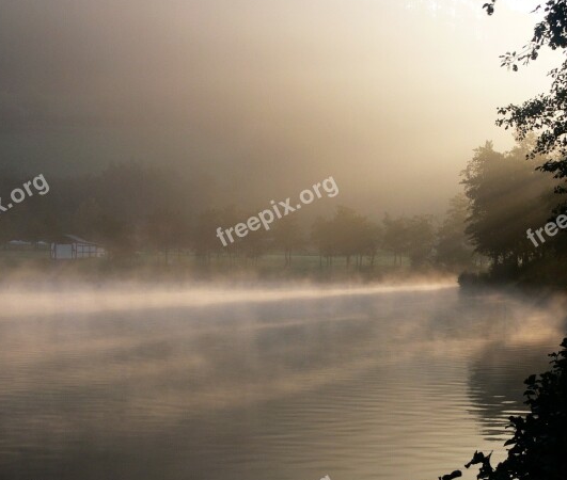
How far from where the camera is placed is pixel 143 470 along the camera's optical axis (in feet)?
58.1

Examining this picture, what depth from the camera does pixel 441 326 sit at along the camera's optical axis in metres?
56.9

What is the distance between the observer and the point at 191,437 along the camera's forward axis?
21.3 metres

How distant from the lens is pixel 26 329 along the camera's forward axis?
5632cm

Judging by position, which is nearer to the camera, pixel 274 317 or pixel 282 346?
pixel 282 346

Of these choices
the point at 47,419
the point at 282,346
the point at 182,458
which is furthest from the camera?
the point at 282,346

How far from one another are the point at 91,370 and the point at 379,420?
14996 mm

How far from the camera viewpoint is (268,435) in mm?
21335

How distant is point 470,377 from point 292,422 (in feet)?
36.4

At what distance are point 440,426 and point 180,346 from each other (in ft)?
82.0

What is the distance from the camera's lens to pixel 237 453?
19.2 metres

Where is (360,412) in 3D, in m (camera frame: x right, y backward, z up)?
(1.97, -24.62, -4.42)

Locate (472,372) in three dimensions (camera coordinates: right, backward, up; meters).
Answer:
(6.62, -33.57, -4.66)

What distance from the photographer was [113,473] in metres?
17.6

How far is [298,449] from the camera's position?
19666 mm

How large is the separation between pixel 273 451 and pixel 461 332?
34010 millimetres

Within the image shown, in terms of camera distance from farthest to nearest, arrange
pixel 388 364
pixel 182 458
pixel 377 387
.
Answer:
pixel 388 364
pixel 377 387
pixel 182 458

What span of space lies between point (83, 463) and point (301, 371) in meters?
16.6

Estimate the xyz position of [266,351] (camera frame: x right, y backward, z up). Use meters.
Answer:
(-0.76, -42.85, -4.97)

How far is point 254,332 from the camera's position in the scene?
2150 inches

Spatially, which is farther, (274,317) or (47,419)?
(274,317)

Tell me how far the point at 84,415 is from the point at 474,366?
53.8 ft

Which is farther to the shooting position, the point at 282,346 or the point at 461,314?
the point at 461,314
